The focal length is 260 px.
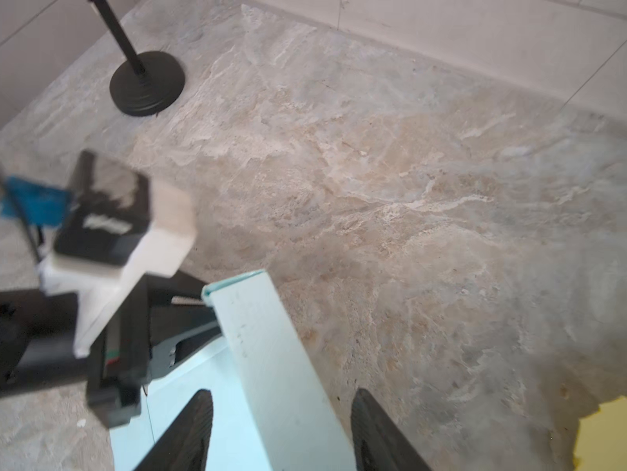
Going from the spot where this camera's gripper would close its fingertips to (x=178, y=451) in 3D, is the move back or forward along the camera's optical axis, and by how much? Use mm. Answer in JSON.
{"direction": "back", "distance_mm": 31}

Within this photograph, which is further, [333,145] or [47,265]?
[333,145]

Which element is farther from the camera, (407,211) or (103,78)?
(103,78)

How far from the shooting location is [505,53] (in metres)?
0.399

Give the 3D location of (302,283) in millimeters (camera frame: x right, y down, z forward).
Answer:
(-14, 50, 284)

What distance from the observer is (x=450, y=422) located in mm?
240

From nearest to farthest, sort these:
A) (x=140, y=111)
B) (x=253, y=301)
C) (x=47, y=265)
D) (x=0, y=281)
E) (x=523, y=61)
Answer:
1. (x=47, y=265)
2. (x=253, y=301)
3. (x=0, y=281)
4. (x=140, y=111)
5. (x=523, y=61)

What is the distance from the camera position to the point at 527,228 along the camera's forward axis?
0.316 m

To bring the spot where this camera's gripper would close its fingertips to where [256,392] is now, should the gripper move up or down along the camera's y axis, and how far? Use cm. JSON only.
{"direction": "down", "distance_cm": 1.9}

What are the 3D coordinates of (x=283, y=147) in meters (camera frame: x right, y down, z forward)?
(-0.044, -0.107, 0.355)

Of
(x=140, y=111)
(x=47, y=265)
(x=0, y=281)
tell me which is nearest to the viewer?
(x=47, y=265)

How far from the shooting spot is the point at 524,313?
28.1 cm

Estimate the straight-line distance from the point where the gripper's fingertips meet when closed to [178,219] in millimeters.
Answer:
75

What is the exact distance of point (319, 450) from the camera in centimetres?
12.5

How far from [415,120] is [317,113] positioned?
128mm

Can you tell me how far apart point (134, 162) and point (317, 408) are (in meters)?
0.373

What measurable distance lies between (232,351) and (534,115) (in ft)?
1.444

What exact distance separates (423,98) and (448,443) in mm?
371

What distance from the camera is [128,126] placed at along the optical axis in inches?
14.48

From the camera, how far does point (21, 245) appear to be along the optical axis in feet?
0.952

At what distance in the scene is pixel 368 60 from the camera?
41.8 cm

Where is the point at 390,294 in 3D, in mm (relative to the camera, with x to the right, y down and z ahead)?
(77, 58, 283)

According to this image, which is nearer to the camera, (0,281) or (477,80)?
(0,281)

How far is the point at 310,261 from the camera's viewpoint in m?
0.293

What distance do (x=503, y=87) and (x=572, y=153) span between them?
111 millimetres

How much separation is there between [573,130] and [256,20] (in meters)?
0.466

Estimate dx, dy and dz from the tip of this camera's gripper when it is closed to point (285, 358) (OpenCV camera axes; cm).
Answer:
(-0.2, 0.7, 5.2)
